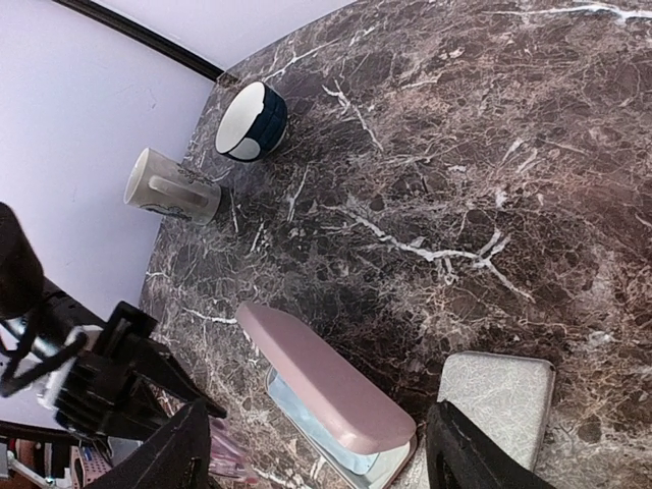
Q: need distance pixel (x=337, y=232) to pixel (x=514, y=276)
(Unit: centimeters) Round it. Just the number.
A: 17
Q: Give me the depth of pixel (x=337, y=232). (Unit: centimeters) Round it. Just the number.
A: 34
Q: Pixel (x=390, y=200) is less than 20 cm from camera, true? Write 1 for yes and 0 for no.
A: 0
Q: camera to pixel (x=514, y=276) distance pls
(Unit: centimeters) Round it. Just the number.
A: 21
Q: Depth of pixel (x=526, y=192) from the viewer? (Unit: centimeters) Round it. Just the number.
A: 22
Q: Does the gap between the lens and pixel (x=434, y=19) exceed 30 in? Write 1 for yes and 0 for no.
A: 0
